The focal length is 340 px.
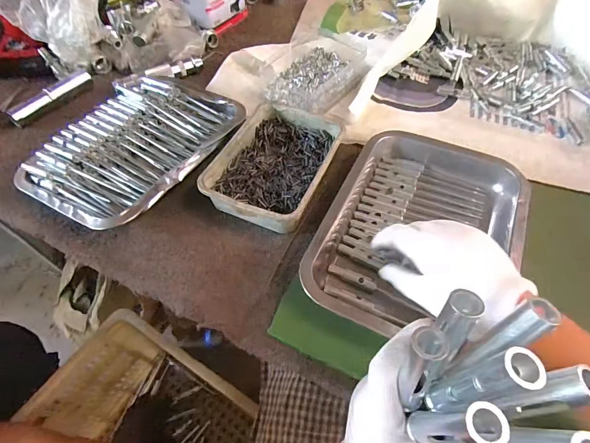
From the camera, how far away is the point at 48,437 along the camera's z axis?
54.2 centimetres

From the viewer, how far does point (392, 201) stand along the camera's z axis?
39.7cm

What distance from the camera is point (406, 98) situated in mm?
523

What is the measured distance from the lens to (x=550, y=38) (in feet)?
1.929

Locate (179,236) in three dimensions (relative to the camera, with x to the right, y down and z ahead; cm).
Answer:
(-12.9, 1.6, 37.8)

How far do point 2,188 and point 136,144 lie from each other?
0.172 metres

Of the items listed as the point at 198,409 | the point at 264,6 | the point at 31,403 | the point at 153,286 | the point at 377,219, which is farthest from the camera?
the point at 198,409

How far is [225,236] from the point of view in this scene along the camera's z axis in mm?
384

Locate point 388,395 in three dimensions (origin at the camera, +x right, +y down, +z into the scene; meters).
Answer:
(0.060, 0.111, 0.214)

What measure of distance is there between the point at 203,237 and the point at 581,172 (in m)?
0.482

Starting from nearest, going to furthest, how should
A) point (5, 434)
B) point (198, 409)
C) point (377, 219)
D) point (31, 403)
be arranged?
1. point (377, 219)
2. point (5, 434)
3. point (31, 403)
4. point (198, 409)

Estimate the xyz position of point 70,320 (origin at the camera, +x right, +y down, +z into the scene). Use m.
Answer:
(-0.575, 0.253, 0.865)

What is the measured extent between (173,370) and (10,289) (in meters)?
0.516

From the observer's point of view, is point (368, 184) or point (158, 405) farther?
point (158, 405)

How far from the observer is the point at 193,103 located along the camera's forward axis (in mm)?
481

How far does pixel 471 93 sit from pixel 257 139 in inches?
13.55

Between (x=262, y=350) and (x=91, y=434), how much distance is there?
680mm

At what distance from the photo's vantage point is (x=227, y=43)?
2.007ft

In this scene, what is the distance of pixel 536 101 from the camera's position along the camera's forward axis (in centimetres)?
50.7

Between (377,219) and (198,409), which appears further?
(198,409)

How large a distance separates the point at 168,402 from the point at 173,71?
2.310 ft

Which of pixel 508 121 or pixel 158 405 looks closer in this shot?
pixel 508 121

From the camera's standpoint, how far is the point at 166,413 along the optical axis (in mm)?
765
